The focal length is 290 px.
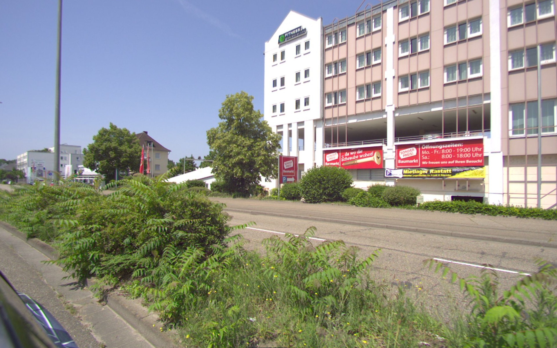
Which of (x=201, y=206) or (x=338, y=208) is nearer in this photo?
(x=338, y=208)

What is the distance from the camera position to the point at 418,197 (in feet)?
47.1

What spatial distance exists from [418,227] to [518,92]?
16148 mm

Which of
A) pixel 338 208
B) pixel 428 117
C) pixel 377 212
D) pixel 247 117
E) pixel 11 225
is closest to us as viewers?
pixel 11 225

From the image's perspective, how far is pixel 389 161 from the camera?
2452 centimetres

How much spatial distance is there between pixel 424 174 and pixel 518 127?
20.8 feet

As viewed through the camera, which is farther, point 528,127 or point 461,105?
point 461,105

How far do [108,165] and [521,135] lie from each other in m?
49.9

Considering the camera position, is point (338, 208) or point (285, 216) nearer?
point (285, 216)

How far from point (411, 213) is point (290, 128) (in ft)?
67.3

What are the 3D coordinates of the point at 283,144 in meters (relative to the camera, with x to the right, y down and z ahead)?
(1.08, -3.04, 32.05)

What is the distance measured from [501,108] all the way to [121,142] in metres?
51.8

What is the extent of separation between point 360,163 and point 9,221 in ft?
77.4

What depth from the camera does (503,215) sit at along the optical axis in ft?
38.9

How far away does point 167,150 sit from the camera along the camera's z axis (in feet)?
244

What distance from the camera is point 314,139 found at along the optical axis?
97.5 feet

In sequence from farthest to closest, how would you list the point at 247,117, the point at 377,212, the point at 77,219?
the point at 247,117 > the point at 377,212 > the point at 77,219

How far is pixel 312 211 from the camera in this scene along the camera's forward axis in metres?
13.9

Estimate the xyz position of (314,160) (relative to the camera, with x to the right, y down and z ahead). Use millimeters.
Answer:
(4103, -1272, 29670)

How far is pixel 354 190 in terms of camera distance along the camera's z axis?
17.1 meters

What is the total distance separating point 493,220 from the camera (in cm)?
1049

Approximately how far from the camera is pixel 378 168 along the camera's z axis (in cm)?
2573

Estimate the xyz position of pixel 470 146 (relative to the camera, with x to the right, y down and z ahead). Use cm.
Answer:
(1391, -183, 2048)
